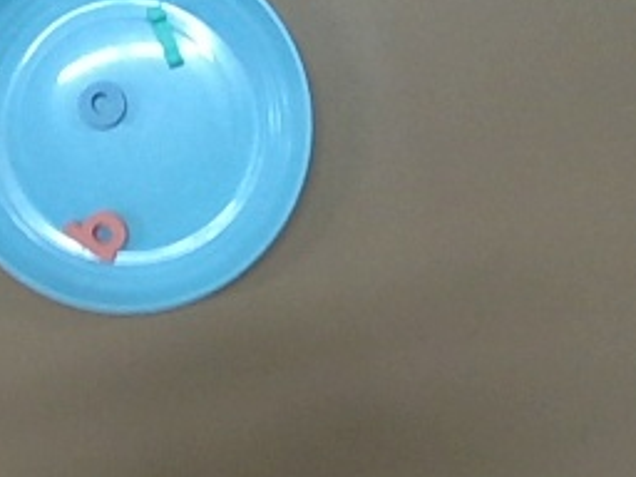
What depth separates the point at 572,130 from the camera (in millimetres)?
544

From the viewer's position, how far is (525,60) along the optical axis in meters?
0.537

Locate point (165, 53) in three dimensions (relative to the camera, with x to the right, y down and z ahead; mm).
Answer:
(-83, -99, 513)

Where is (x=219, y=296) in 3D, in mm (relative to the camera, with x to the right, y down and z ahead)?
(-55, 32, 535)

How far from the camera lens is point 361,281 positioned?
54.2cm

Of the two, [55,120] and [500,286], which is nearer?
[55,120]

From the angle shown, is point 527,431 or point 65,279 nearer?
point 65,279

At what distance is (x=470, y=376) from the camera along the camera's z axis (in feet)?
1.817

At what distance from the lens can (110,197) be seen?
51.8 cm

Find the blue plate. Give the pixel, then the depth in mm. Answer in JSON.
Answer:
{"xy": [26, 122], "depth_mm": 509}

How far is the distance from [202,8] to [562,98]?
0.204 meters

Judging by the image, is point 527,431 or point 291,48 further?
point 527,431

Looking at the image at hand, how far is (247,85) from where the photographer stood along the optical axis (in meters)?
0.516

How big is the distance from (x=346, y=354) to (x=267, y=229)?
8.9 cm

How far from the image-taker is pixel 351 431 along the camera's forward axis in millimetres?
551

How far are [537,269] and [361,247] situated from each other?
0.329 ft

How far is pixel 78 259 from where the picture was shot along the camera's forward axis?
1.692ft

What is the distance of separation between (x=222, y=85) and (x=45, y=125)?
98mm
